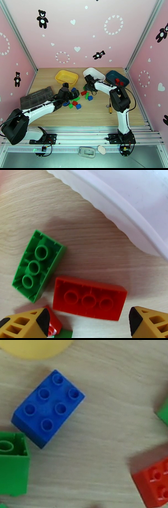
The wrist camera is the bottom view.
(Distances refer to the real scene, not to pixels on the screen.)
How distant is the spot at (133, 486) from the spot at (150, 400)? 8 centimeters
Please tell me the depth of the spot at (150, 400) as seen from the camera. 26 centimeters
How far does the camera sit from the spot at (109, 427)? 23 centimeters
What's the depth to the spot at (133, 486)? 22 centimeters
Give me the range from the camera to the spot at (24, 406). 19 centimeters
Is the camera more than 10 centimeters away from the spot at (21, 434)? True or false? True
